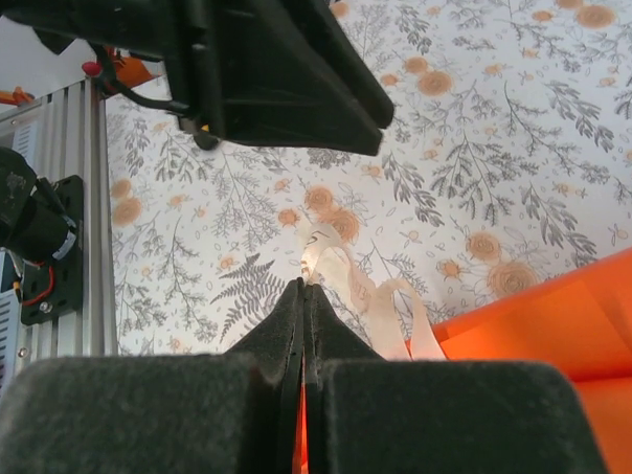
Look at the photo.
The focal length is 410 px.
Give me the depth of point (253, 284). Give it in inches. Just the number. 16.4
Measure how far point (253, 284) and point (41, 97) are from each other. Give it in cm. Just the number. 53.9
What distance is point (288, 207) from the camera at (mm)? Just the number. 453
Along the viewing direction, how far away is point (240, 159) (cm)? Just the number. 50.4
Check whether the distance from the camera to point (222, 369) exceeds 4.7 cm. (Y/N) N.
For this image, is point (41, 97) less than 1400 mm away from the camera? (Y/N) Y.
